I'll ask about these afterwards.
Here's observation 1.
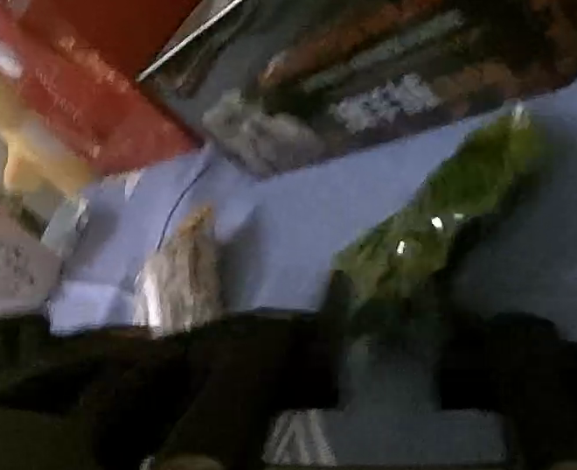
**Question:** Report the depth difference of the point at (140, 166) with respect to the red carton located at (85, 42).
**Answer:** 4.4 inches

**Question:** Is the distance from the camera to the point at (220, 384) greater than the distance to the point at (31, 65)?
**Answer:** No

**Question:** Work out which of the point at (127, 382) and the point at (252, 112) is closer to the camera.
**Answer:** The point at (127, 382)

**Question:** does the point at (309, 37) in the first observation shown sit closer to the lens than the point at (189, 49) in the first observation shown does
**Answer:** Yes

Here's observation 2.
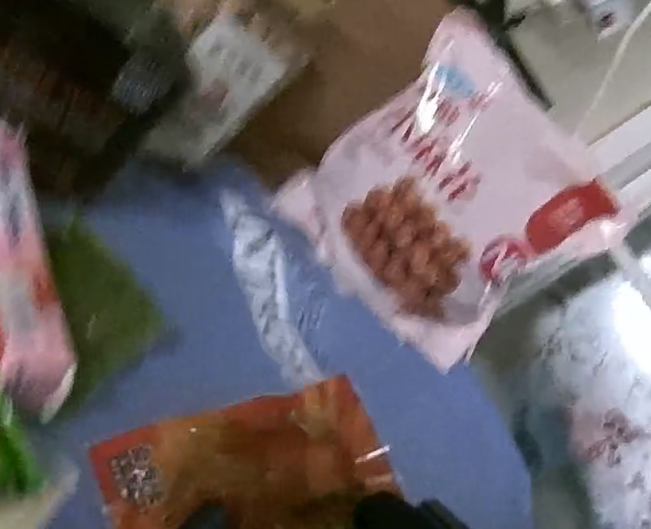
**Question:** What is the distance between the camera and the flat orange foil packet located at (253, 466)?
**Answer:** 6.2 inches

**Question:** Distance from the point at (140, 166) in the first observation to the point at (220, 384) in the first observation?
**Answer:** 19.0 inches

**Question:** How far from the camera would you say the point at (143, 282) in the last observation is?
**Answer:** 10.6 inches

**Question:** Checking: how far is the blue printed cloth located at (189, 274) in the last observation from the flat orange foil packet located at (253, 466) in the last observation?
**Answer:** 6.6 inches

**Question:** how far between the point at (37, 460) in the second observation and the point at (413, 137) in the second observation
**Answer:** 14.6 inches

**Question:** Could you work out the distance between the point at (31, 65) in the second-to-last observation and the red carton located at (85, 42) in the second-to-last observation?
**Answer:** 3.2 inches

